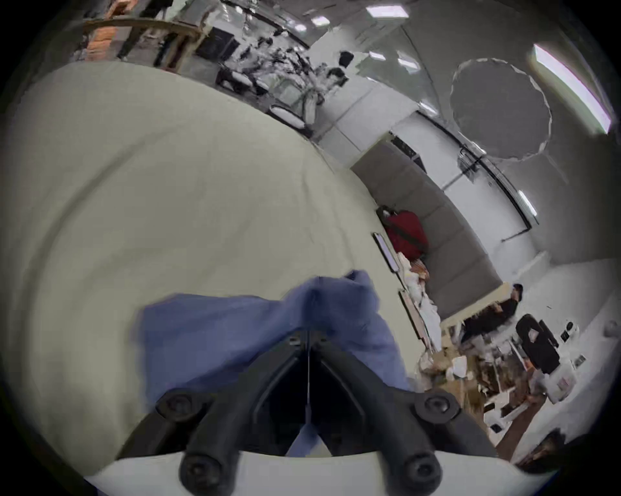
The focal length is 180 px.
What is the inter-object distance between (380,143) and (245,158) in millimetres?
1055

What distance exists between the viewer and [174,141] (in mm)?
217

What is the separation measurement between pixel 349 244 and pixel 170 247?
14.45 inches

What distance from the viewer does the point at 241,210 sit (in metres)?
0.245

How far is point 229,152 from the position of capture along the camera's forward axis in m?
0.310

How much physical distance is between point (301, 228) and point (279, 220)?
4.8cm

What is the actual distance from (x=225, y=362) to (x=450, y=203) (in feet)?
3.310

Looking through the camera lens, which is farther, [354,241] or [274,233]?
[354,241]

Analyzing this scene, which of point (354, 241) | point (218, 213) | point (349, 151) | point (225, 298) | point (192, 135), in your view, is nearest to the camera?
point (225, 298)

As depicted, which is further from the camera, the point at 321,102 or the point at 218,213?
the point at 321,102

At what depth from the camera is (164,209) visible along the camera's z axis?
15.7 centimetres

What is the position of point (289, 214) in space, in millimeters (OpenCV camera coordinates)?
(-38, -62, 328)

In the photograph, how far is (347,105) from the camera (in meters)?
2.631

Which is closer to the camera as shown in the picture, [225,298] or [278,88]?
[225,298]

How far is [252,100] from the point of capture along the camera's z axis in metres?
2.644

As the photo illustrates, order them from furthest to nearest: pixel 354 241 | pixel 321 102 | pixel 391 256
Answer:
pixel 321 102 > pixel 391 256 > pixel 354 241

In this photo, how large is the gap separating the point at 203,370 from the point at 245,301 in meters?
0.076

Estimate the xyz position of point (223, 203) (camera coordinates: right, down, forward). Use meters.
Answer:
(-0.118, -0.062, 0.228)

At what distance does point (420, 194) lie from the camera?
819mm

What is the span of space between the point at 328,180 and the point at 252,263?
1.732 ft

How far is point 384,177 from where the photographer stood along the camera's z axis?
0.985 metres

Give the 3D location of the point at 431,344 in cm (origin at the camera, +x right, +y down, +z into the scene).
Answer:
(40.6, 32.3, 47.9)

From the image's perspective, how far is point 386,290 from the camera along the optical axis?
1.458ft
